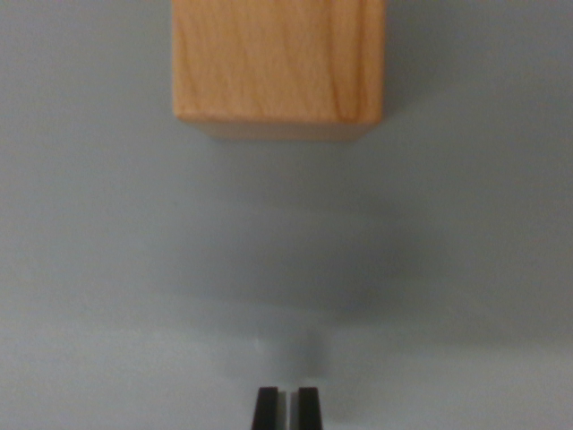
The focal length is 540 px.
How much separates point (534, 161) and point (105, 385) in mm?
141

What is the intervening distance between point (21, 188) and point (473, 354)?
140 millimetres

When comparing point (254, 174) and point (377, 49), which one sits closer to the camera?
point (377, 49)

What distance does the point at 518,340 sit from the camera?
16.2cm

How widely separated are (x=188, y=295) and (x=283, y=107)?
0.07 metres

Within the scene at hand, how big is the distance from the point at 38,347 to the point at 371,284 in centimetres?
9.9

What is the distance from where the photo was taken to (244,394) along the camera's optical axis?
6.45 inches

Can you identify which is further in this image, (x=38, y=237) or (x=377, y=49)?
(x=38, y=237)

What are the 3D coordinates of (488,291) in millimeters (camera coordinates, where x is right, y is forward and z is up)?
(58, 161, -21)

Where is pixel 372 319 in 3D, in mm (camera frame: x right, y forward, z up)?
(24, 162, -29)

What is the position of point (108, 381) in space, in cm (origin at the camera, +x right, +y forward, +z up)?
(-5.4, 16.3, -4.7)

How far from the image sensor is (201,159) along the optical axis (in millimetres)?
157

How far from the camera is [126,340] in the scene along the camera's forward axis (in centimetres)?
16.2

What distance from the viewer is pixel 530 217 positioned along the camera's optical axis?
15.9cm

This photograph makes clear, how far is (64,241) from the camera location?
6.27 inches

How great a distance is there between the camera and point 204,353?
163 millimetres

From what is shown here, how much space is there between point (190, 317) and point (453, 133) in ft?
0.31

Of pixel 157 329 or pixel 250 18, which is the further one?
pixel 157 329

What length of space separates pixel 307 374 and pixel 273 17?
4.00 inches

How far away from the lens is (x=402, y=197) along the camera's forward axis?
159 mm

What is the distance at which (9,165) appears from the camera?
157 mm
